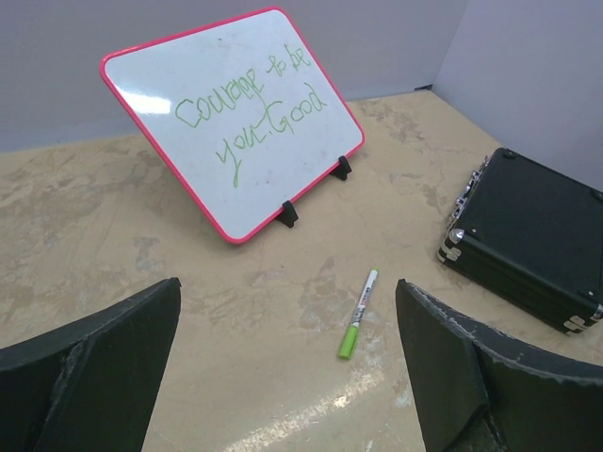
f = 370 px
The distance from the camera to the surface at (x=5, y=301) is 15.6 inches.
Measured point to point, the surface at (x=5, y=301) and the surface at (x=169, y=86) are 12.3 inches apart.
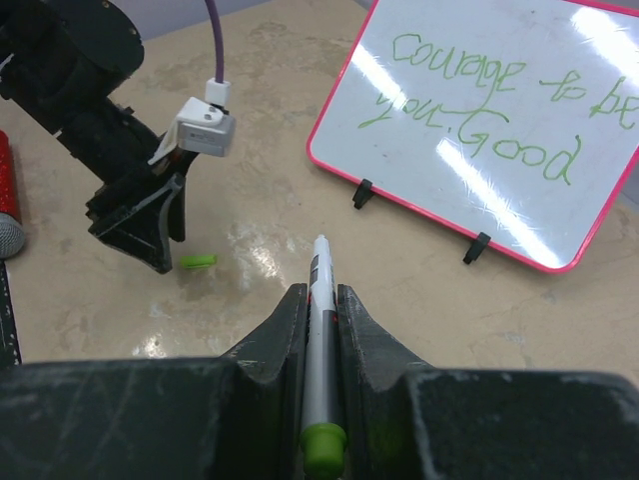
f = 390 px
The distance from the camera to the surface at (x=569, y=210) is 16.2 inches.
Measured point to point, the surface at (x=428, y=87) and the surface at (x=233, y=83) are 13.5 inches apart.
